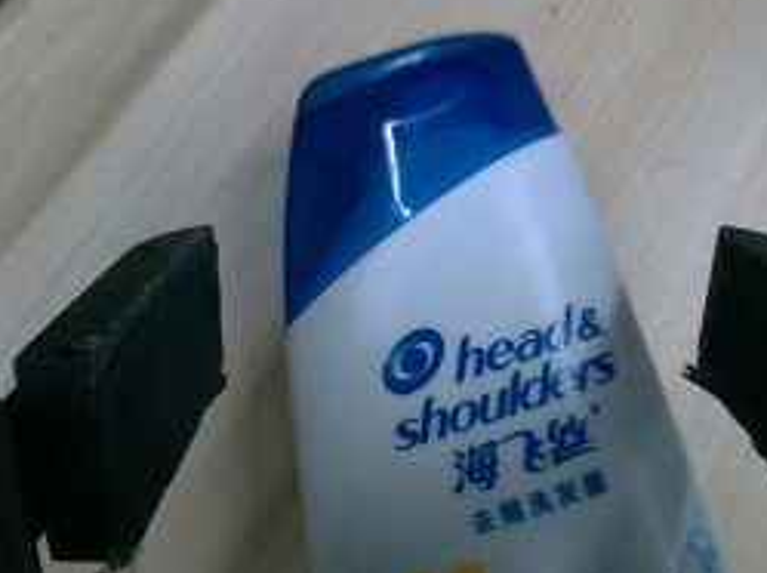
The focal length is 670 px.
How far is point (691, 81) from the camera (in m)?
0.15
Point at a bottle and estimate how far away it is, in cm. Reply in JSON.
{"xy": [497, 475], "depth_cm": 9.0}
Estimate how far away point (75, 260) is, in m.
0.13
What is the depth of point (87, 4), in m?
0.14
